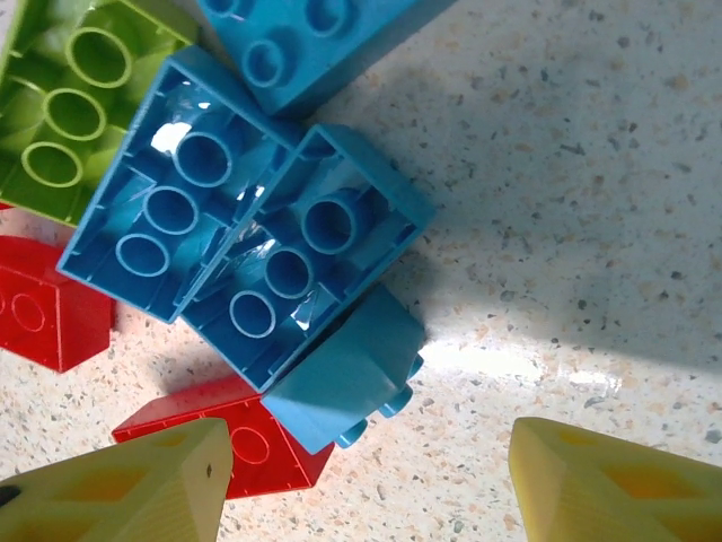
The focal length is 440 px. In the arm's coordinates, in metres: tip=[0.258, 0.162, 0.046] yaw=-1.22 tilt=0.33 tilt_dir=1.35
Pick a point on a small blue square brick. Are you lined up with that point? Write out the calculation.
Small blue square brick: pixel (357, 373)
Where the gripper would land: (379, 416)
Error right in the picture ≈ -0.005 m
Error up in the picture ≈ 0.010 m
Picture right, in the arm's axes = (cos(yaw), sin(yaw)) = (cos(-1.22), sin(-1.22)) = (0.344, -0.939)
Picture up, in the arm's axes = (-sin(yaw), cos(yaw)) = (0.939, 0.344)
Move = error right × picture right + error up × picture up = -0.005 × (0.344, -0.939) + 0.010 × (0.939, 0.344) = (0.008, 0.008) m
Target = tip + move = (0.258, 0.162) + (0.008, 0.008) = (0.266, 0.170) m
Length of the move = √(0.008² + 0.008²) = 0.011 m
Lined up (within 0.02 m)? 0.011 < 0.02, so yes
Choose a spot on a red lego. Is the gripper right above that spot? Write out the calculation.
Red lego: pixel (56, 322)
Where the gripper would land: (379, 416)
Error right in the picture ≈ -0.105 m
Error up in the picture ≈ 0.009 m
Picture right, in the arm's axes = (cos(yaw), sin(yaw)) = (cos(-1.22), sin(-1.22)) = (0.344, -0.939)
Picture up, in the arm's axes = (-sin(yaw), cos(yaw)) = (0.939, 0.344)
Move = error right × picture right + error up × picture up = -0.105 × (0.344, -0.939) + 0.009 × (0.939, 0.344) = (-0.028, 0.102) m
Target = tip + move = (0.258, 0.162) + (-0.028, 0.102) = (0.230, 0.264) m
Length of the move = √((-0.028)² + 0.102²) = 0.106 m
Lined up (within 0.02 m)? 0.106 ≥ 0.02, so no
